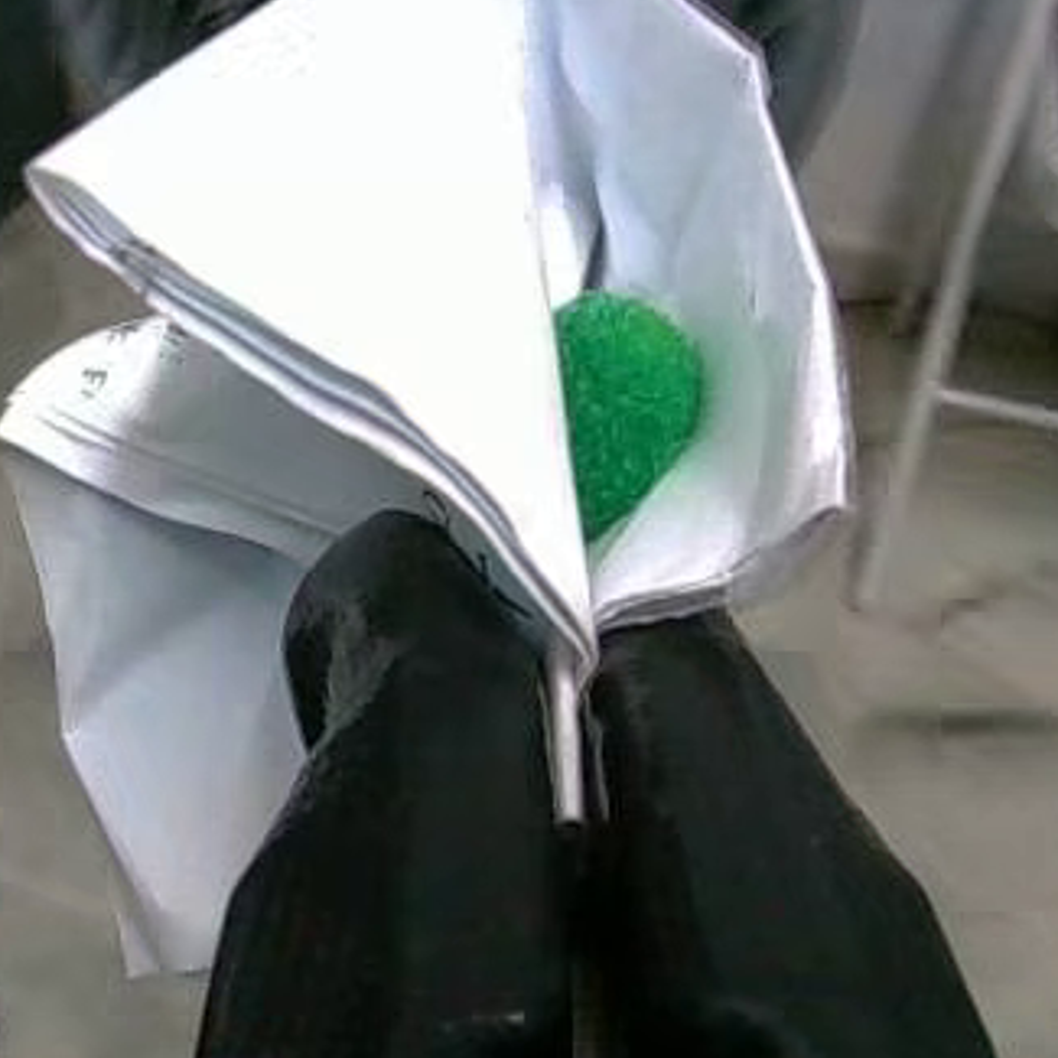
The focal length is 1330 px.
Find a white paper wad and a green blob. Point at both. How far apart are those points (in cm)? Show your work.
White paper wad: pixel (489, 115), depth ≈ 10.0 cm
Green blob: pixel (626, 359), depth ≈ 10.1 cm
Gap across the image ≈ 2.1 cm
Depth gap = 10.1 − 10.0 = 0.1 cm
Distance = √(gap across the image² + depth gap²) = √(2.1² + 0.1²) = 2.1 cm
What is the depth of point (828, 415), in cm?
9.0
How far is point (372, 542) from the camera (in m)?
0.090
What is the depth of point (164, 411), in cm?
11.0
